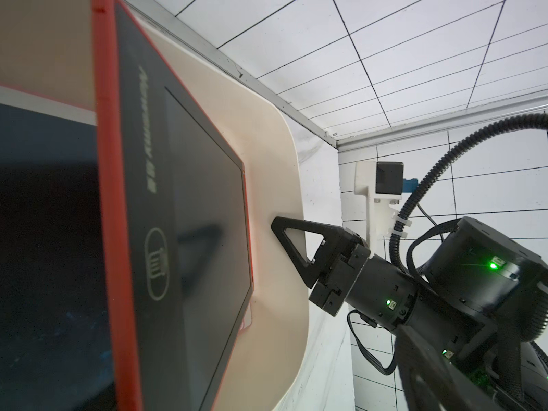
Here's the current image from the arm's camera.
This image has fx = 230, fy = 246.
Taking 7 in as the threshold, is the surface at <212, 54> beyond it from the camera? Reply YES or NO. YES.
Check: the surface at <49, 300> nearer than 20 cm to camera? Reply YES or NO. YES.
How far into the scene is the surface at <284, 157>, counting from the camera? It's about 24.9 cm away.
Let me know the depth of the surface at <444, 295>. I'd estimate 18.2 cm.
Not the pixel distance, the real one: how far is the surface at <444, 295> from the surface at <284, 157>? About 18.6 cm.
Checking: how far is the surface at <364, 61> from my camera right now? 33.2 cm or so.
